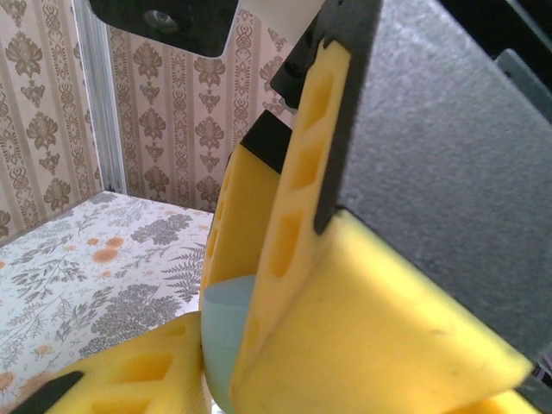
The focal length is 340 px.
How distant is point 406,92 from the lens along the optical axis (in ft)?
0.124

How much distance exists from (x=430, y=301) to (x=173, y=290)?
0.524 m

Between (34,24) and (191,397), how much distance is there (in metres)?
0.765

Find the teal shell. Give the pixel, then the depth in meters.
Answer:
[222,336], 0.067 meters

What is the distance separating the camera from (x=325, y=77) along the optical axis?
0.167ft

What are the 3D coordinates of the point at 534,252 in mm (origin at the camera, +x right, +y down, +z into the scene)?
(32, 6, 42)

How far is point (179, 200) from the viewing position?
0.834m

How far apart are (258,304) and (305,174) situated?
0.021 m

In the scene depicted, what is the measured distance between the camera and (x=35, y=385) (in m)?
0.365

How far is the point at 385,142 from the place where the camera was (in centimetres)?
3.7

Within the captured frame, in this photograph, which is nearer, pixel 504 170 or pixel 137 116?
pixel 504 170

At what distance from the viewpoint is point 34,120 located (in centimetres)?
62.6

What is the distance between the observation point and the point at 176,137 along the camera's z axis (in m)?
0.760

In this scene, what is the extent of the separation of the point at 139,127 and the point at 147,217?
22.6cm

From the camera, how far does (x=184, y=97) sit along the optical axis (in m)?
0.714

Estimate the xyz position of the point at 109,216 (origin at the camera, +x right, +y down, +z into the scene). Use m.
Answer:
(-0.350, 0.019, 0.689)

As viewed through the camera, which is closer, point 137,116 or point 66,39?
point 66,39

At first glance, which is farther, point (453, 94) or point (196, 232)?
point (196, 232)
